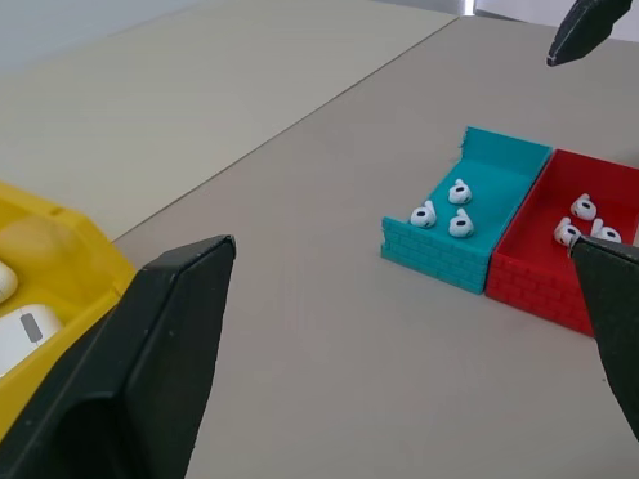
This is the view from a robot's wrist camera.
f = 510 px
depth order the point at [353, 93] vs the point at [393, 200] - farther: the point at [353, 93]
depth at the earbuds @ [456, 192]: 14 inches
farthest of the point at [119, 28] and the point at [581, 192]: the point at [119, 28]
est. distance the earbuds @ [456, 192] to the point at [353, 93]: 9 inches
